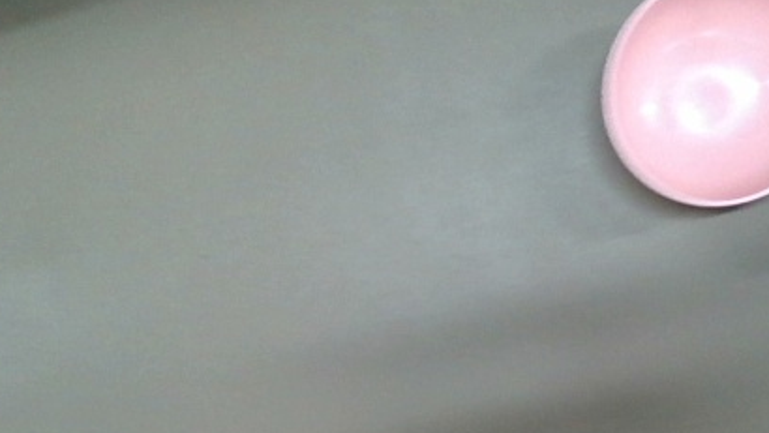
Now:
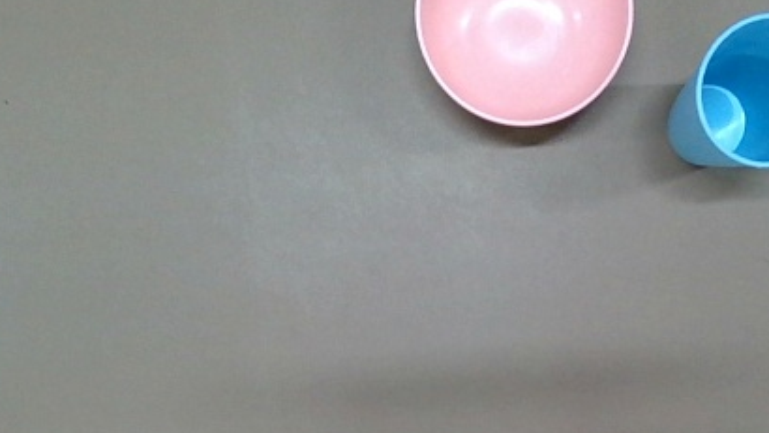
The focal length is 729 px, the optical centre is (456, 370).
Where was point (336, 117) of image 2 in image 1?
[524, 217]
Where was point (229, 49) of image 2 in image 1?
[409, 168]
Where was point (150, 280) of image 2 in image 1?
[360, 403]
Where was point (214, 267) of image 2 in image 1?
[420, 382]
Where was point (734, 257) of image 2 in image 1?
out of view
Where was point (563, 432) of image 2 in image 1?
out of view
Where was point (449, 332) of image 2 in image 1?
[664, 415]
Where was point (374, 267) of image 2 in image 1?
[580, 361]
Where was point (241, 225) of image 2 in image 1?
[441, 339]
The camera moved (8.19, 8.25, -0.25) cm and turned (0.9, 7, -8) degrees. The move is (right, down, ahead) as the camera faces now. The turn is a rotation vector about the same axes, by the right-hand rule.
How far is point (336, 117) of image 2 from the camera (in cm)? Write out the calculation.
In image 1: (524, 217)
Lens distortion: small
With the camera's turn undone = (524, 217) rotated by (-0.9, -7, 8) degrees = (455, 234)
Shift in x = 455 - 336 = 119 px
Pixels from centre = 455 - 456 = -1 px
Depth = (focal length × move right - pixels from centre × move ahead) / shift = (729 × 8.19 - (-1) × (-0.25)) / 119 = (5970.51 - 0.25) / 119 = 5970.26 / 119 = 50.2 cm
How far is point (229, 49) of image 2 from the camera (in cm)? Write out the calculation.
In image 1: (409, 168)
Lens distortion: small
With the camera's turn undone = (409, 168) rotated by (-0.9, -7, 8) degrees = (347, 167)
Shift in x = 347 - 229 = 118 px
Pixels from centre = 347 - 456 = -109 px
Depth = (focal length × move right - pixels from centre × move ahead) / shift = (729 × 8.19 - (-109) × (-0.25)) / 118 = (5970.51 - 27.25) / 118 = 5943.26 / 118 = 50.4 cm
